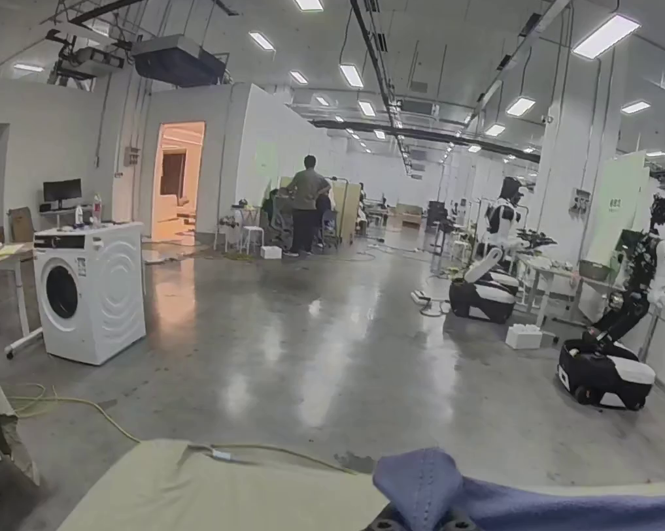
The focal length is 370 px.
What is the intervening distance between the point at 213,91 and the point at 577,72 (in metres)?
6.36

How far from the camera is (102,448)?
1.39 m

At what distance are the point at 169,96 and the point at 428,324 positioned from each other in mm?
6768

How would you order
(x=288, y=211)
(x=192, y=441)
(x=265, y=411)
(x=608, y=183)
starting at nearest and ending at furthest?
(x=192, y=441)
(x=265, y=411)
(x=608, y=183)
(x=288, y=211)

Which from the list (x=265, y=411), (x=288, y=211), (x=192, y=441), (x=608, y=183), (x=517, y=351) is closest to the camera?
(x=192, y=441)

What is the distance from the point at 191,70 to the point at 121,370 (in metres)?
5.79

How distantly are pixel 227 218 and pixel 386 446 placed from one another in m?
5.65

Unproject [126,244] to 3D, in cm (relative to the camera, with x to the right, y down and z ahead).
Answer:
(-139.8, -19.8, 233.8)

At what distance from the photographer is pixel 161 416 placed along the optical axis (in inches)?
66.93

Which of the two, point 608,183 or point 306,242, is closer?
point 608,183

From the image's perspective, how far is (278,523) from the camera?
625mm

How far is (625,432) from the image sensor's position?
63.77 inches

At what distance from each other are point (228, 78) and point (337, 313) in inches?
226.89

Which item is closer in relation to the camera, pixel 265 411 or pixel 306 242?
pixel 265 411

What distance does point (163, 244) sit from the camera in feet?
22.00

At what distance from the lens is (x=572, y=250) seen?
5.08 meters

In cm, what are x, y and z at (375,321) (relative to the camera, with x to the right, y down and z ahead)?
(38.9, 51.1, 339.8)

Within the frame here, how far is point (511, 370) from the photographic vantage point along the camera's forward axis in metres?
2.50

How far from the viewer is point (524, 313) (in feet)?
12.41

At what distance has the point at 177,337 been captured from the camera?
2708 millimetres

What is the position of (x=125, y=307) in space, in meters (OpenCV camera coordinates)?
(-1.451, 0.218, 2.375)

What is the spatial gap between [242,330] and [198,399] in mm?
1079

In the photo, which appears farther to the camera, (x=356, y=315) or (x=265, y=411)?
(x=356, y=315)
